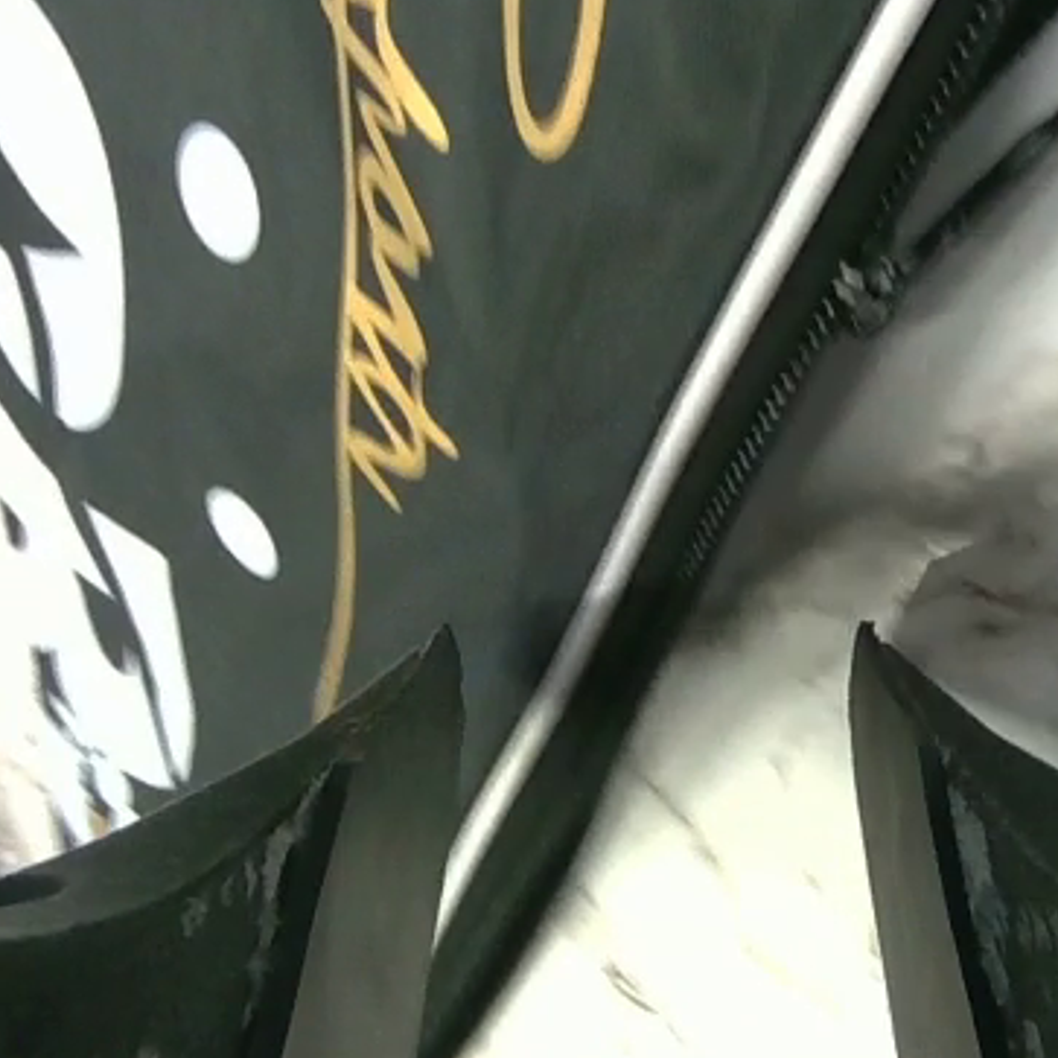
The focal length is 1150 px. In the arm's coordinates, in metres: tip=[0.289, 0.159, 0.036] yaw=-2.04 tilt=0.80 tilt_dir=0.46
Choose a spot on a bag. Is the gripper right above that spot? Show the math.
Bag: pixel (424, 190)
Spot straight below the gripper: (762, 602)
Offset right in the picture ≈ -0.027 m
Offset up in the picture ≈ 0.059 m
Picture right, in the arm's axes = (cos(yaw), sin(yaw)) = (cos(-2.04), sin(-2.04)) = (-0.452, -0.892)
Picture up, in the arm's axes = (-sin(yaw), cos(yaw)) = (0.892, -0.452)
Move = offset right × picture right + offset up × picture up = -0.027 × (-0.452, -0.892) + 0.059 × (0.892, -0.452) = (0.065, -0.003) m
New position = tip + move = (0.289, 0.159) + (0.065, -0.003) = (0.354, 0.156) m
Length of the move = √(0.065² + (-0.003)²) = 0.065 m
Lined up (within 0.02 m)? 0.065 ≥ 0.02, so no
